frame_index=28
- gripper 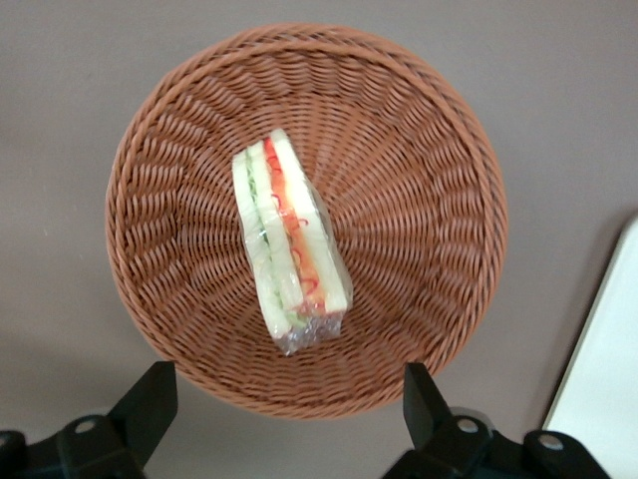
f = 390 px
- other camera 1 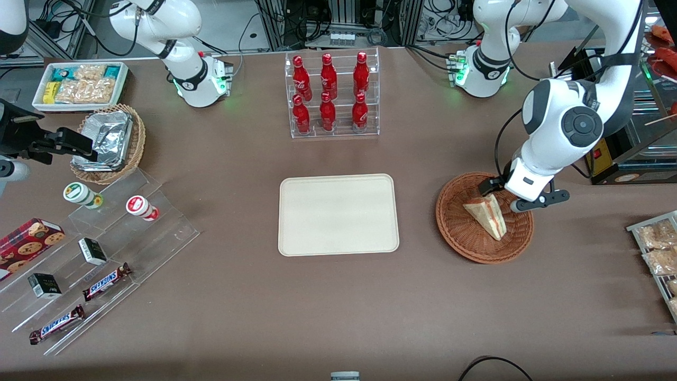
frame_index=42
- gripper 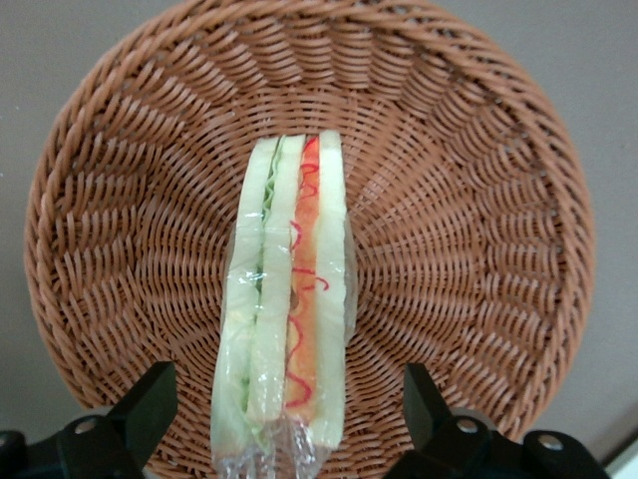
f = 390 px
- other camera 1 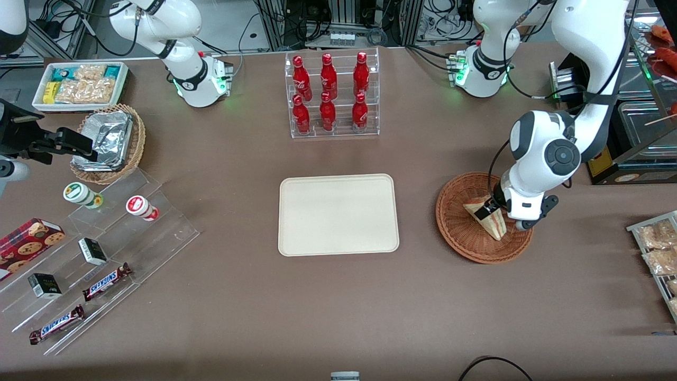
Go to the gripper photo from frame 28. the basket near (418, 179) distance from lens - 31 cm.
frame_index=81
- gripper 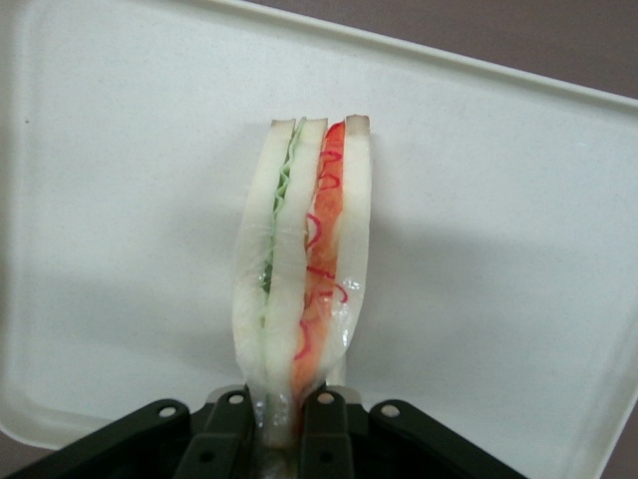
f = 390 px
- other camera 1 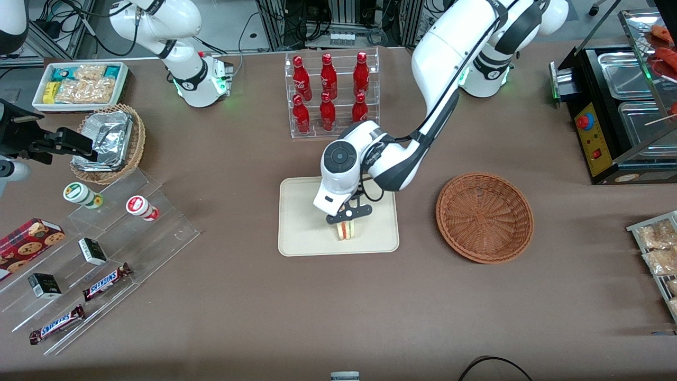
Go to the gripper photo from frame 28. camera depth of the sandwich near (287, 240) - 23 cm.
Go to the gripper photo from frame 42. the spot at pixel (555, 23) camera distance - 22 cm.
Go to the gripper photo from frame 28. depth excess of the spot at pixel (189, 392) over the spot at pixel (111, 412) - 25 cm.
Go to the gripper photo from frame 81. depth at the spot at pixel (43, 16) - 19 cm.
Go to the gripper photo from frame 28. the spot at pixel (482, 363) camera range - 36 cm.
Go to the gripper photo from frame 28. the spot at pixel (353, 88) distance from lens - 28 cm.
